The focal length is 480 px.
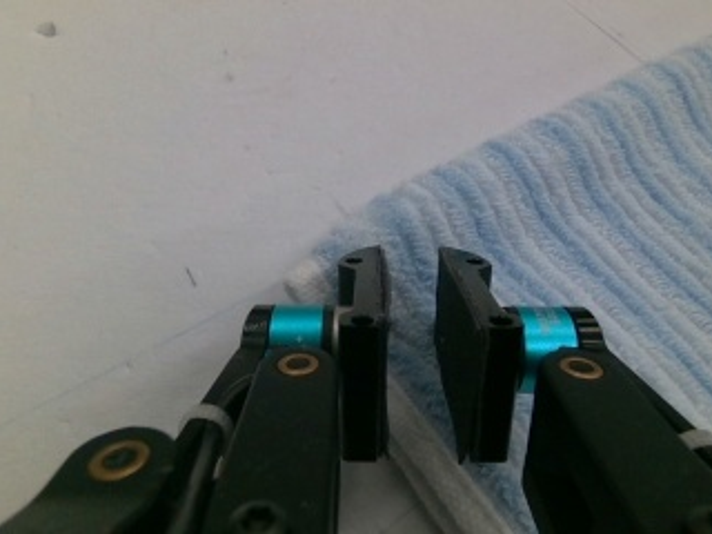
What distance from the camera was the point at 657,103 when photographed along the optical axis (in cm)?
14.7

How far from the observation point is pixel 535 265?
11.0 centimetres

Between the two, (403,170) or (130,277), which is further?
(403,170)

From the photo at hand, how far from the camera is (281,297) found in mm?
107

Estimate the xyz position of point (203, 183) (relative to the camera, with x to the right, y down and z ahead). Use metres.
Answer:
(-0.040, -0.022, 0.128)

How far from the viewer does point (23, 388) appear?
3.77 inches

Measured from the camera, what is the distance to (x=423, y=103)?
0.157m

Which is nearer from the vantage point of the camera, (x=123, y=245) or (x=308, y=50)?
(x=123, y=245)

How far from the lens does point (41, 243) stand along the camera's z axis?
11.2cm

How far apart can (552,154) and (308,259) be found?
0.068 meters

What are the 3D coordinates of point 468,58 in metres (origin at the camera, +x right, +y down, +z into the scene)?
(0.040, -0.075, 0.172)

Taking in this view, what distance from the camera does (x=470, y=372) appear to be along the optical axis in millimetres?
77

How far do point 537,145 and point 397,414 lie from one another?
77 mm

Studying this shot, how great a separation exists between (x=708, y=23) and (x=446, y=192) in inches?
7.71

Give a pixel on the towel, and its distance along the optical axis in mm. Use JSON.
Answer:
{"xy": [648, 190], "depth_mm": 136}

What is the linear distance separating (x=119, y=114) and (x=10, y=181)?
1.31 inches

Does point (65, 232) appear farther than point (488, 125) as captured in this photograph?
No

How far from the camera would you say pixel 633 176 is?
0.452 ft
